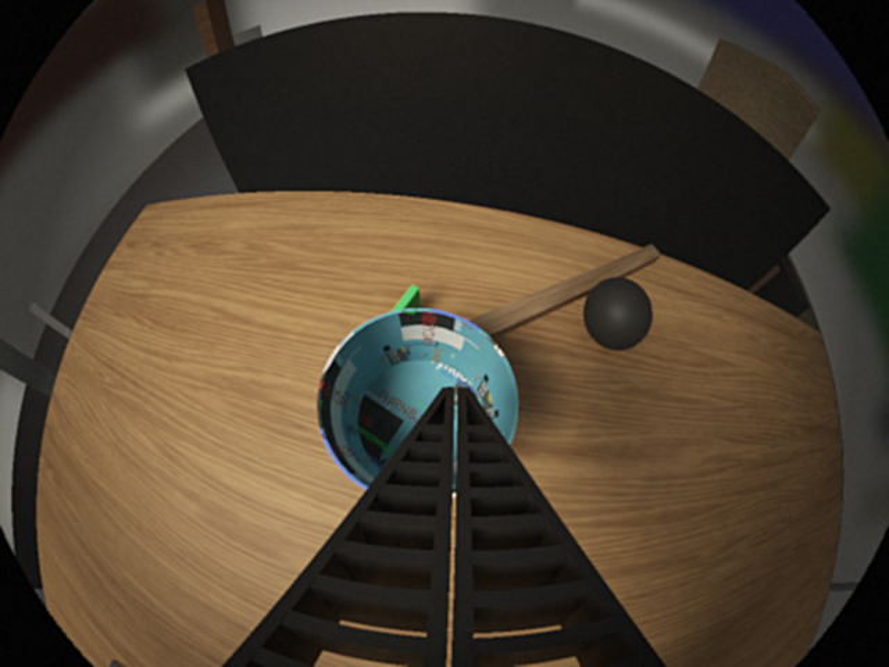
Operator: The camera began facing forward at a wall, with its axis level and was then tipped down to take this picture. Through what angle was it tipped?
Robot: 64°
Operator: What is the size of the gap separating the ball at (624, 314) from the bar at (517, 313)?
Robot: 0.9 cm
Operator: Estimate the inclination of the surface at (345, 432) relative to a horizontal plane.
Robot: 85°
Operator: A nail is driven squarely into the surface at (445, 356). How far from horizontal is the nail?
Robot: 7°
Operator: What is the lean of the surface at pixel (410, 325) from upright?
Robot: 2°
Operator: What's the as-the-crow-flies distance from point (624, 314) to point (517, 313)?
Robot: 9.2 cm
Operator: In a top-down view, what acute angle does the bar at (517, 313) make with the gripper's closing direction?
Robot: 27°
